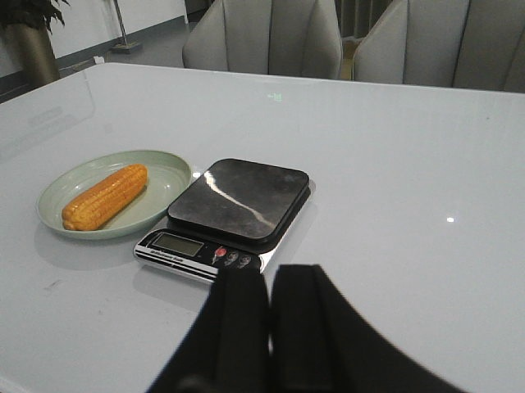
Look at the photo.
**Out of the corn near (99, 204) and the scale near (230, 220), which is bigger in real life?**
the scale

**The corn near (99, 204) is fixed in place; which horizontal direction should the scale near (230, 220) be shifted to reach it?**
left

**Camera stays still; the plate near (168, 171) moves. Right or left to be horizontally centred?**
right

